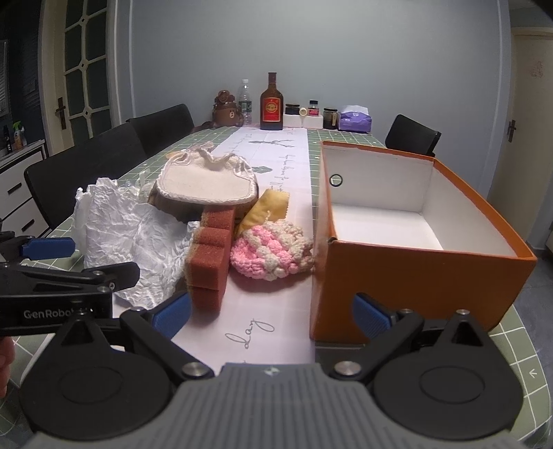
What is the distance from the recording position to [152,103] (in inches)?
45.62

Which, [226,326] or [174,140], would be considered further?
[174,140]

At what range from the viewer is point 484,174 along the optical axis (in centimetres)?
115.3

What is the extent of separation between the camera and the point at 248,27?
36.54 inches

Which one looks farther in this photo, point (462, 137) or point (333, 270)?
point (462, 137)

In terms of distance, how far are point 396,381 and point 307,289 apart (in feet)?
0.803

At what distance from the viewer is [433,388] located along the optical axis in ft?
0.140

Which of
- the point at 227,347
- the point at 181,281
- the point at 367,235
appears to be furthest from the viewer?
the point at 367,235

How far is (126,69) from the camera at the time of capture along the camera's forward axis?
1046 millimetres

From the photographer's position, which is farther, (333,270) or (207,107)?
(207,107)

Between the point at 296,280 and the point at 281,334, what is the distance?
0.079 m

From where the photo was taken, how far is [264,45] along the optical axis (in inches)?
38.34

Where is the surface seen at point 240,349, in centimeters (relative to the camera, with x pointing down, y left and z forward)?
(10.8, 3.1, 22.3)

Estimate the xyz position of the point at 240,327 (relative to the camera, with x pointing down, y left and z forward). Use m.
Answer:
(0.094, 0.033, 0.244)

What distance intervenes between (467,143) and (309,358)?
149.4 centimetres

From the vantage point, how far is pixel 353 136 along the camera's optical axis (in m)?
1.009

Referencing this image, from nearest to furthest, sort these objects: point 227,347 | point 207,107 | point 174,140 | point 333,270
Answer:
1. point 333,270
2. point 227,347
3. point 174,140
4. point 207,107

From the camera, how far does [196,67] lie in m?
1.047

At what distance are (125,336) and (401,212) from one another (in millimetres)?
482

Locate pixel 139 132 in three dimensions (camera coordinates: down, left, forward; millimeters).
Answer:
(-327, 437, 717)

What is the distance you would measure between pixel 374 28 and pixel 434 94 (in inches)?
17.66

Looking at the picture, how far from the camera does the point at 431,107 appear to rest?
1.027 m

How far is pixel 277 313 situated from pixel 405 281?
0.447 feet
